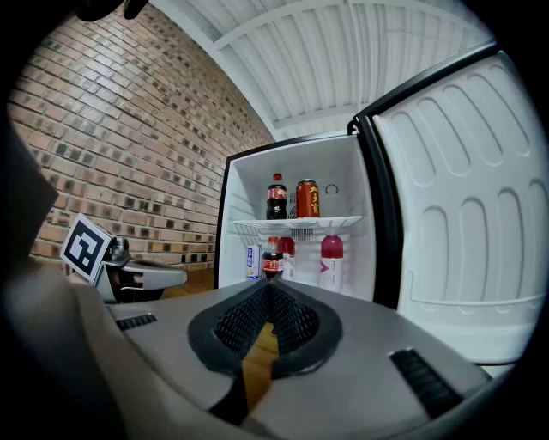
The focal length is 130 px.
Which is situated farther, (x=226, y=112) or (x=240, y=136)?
(x=240, y=136)

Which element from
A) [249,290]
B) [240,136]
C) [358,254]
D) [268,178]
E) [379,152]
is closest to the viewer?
[249,290]

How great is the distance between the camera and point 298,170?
1.408ft

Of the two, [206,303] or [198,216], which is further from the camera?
[198,216]

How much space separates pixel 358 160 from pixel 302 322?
0.323 metres

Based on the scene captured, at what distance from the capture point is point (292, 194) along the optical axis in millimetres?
516

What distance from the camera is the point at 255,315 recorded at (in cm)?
8.3

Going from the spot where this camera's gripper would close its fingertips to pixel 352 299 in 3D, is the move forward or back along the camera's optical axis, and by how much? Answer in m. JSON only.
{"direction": "back", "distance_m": 0.038}

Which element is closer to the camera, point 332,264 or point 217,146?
point 332,264

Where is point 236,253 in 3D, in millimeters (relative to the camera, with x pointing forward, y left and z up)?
(394, 121, -115)

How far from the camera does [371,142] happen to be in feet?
0.627

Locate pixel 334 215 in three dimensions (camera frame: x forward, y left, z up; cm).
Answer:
(43.7, -21.6, 0.9)

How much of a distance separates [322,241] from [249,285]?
1.027 feet

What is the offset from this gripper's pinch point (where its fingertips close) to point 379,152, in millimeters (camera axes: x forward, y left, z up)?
(73, -195, 170)

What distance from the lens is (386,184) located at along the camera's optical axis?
6.74 inches

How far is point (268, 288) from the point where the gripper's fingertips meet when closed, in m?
0.009

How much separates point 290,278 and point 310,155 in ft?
1.267

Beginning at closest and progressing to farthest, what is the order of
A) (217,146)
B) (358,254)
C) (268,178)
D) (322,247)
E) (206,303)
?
(206,303)
(358,254)
(322,247)
(268,178)
(217,146)

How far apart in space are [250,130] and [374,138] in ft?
4.366

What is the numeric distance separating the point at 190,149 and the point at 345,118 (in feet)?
6.720

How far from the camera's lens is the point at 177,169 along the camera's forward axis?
0.586 metres

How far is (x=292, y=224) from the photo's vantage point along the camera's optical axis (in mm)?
377

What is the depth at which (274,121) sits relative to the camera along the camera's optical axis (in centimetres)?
180.2

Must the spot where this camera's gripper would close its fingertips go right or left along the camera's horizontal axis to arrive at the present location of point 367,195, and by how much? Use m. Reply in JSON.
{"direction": "right", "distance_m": 0.199}

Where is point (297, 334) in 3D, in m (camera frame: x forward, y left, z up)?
(0.068, -0.015, -0.077)

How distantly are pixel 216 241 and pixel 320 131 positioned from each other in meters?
2.317

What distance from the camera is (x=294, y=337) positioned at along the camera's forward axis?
2.69 inches
